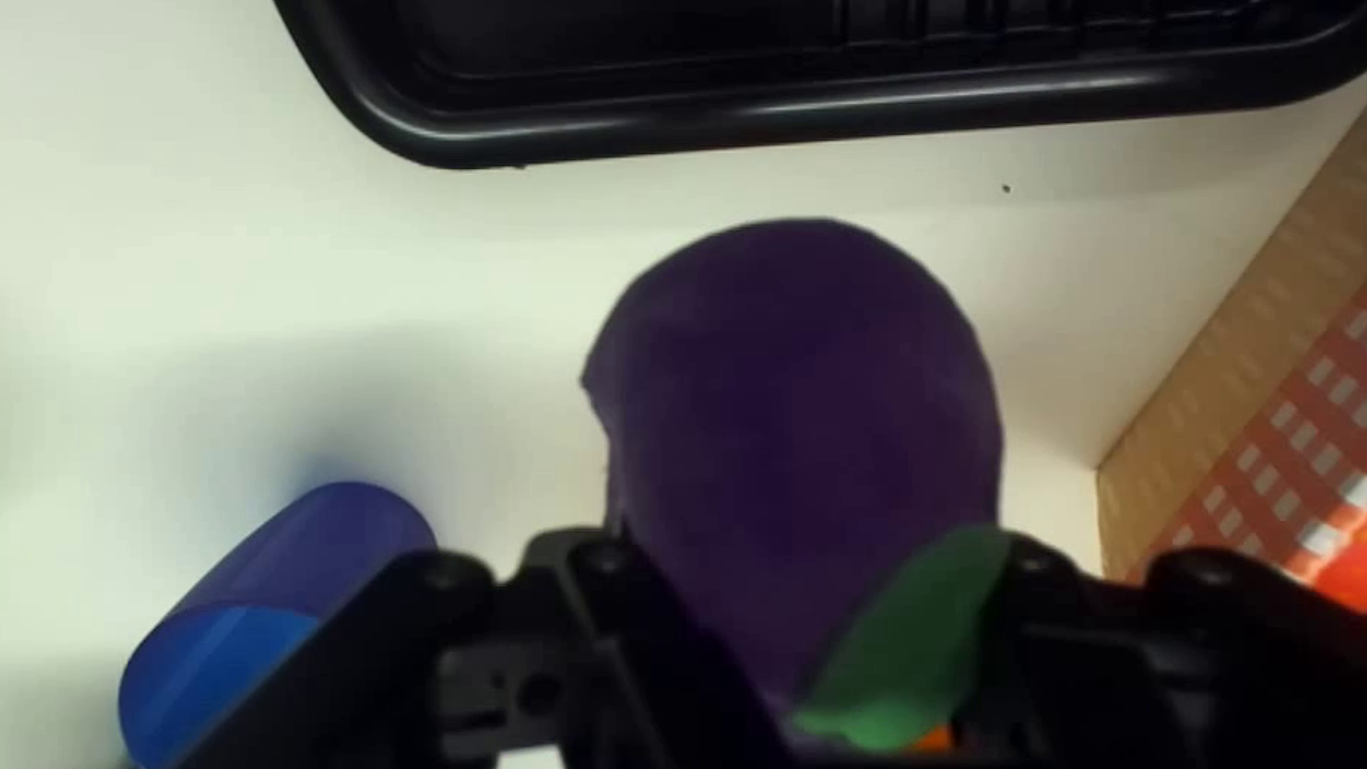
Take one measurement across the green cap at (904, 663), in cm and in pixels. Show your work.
Physical span ~ 3.1 cm
Edge pixels: (846, 740), (1006, 533)
Span in pixels = sqrt((1006 - 846)**2 + (740 - 533)**2) = 262 px
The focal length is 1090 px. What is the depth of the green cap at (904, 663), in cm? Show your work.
Distance from the camera = focal length * physical span / span in pixels = 1090 * 3.1 / 262 = 12.9 cm
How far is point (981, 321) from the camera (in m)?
0.284
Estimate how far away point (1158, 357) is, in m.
0.282
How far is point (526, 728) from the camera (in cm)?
12.2
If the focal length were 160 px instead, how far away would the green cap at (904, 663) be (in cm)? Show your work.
Distance from the camera = focal length * physical span / span in pixels = 160 * 3.1 / 262 = 1.9 cm
